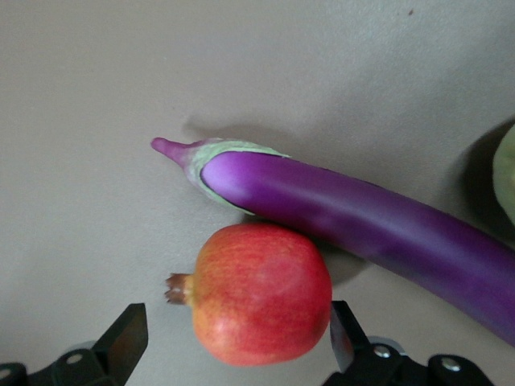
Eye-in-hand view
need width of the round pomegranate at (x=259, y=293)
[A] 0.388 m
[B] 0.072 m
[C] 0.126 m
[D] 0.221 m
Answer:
[B]
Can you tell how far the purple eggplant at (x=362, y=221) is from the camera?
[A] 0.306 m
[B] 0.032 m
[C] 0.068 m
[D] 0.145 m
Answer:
[D]
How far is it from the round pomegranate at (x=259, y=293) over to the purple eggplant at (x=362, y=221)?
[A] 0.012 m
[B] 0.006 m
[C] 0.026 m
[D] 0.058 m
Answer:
[D]
